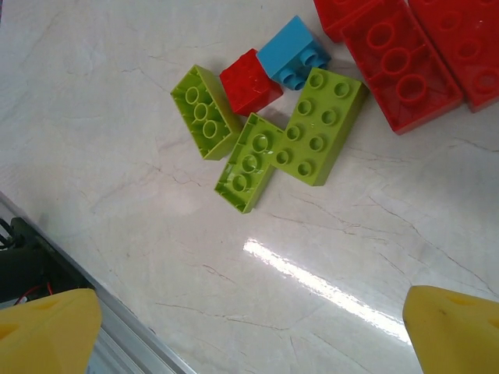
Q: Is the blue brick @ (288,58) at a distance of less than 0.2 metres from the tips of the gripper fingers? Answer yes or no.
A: yes
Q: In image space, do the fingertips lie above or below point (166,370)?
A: above
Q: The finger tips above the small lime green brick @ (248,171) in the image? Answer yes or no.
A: no
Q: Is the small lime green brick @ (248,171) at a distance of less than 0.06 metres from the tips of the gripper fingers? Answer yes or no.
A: no
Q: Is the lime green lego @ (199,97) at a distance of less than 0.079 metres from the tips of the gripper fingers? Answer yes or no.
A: no
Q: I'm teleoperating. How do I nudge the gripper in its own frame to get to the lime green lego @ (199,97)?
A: 0.036 metres to the left / 0.033 metres up / 0.163 metres forward
